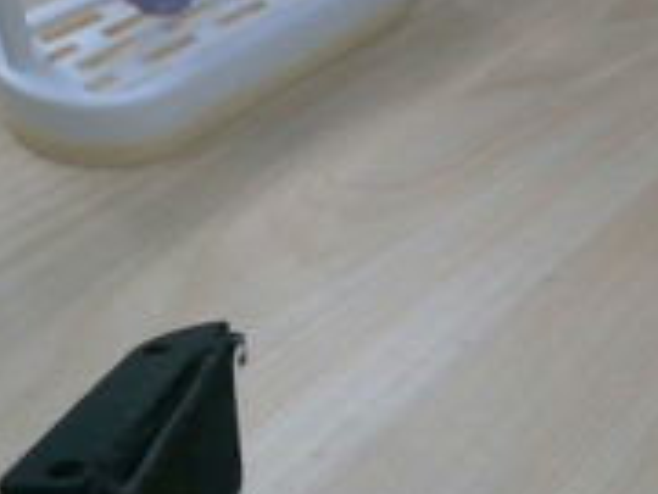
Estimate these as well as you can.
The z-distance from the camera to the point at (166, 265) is 9.1 inches.
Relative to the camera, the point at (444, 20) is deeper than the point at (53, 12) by 1.6 inches.
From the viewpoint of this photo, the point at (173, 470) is 3.0 inches away.
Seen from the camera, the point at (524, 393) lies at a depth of 8.2 inches.
